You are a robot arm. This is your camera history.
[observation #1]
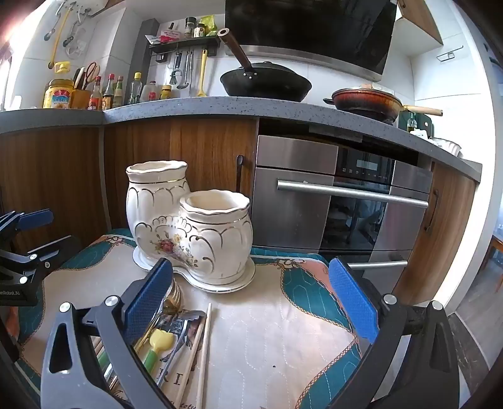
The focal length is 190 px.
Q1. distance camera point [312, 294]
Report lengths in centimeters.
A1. 23.3 cm.

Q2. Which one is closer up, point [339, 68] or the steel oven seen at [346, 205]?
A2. The steel oven seen at [346, 205].

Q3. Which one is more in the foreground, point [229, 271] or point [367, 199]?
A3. Point [229, 271].

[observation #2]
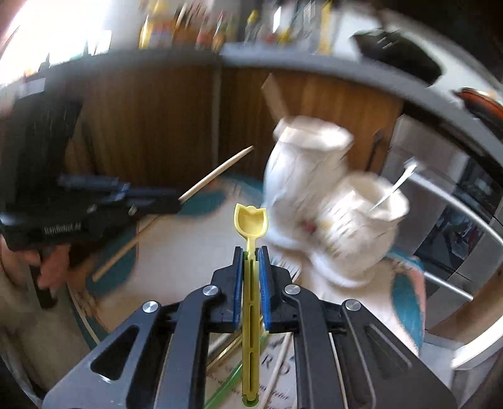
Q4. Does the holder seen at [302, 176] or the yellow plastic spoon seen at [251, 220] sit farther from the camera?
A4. The holder.

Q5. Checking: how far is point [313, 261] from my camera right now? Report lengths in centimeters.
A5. 24.3 cm.

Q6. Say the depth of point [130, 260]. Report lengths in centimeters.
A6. 21.5 cm.

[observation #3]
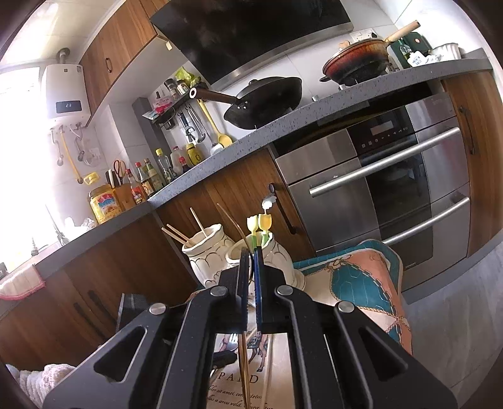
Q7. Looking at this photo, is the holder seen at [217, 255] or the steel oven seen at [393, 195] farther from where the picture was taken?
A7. The steel oven.

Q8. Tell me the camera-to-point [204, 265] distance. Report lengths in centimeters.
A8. 29.7 cm.

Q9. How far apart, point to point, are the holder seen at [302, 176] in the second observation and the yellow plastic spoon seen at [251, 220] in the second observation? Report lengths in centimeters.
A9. 9.3 cm.

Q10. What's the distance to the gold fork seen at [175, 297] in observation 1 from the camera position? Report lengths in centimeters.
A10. 20.2 cm.

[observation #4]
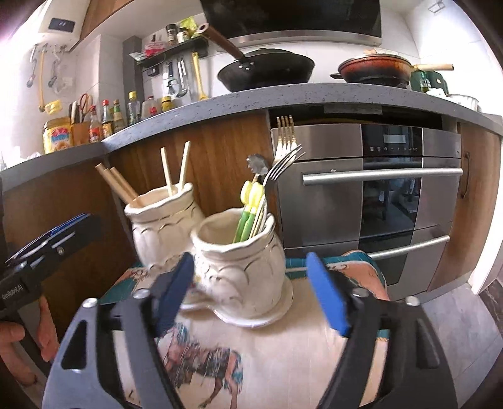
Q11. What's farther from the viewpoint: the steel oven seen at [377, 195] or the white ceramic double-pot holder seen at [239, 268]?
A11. The steel oven.

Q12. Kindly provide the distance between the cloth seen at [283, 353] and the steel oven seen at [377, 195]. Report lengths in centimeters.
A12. 40.5 cm.

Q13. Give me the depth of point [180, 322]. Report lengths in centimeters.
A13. 20.9 cm.

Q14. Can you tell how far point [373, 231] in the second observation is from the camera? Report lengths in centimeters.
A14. 16.7 cm.

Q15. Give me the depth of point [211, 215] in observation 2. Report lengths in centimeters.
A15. 30.2 cm.

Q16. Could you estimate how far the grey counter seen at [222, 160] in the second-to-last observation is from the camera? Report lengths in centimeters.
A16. 49.5 cm.

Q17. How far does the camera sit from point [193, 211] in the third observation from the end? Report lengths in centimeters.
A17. 30.4 cm.

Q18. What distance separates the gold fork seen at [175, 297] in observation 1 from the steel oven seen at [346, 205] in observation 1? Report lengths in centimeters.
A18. 45.8 cm.

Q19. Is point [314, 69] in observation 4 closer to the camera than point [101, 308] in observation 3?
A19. No.

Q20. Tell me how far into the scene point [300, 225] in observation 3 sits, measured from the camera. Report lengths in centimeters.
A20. 52.4 cm.

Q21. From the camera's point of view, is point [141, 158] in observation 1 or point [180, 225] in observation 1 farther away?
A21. Point [141, 158] in observation 1.

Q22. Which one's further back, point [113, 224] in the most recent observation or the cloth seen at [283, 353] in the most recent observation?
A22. Point [113, 224] in the most recent observation.

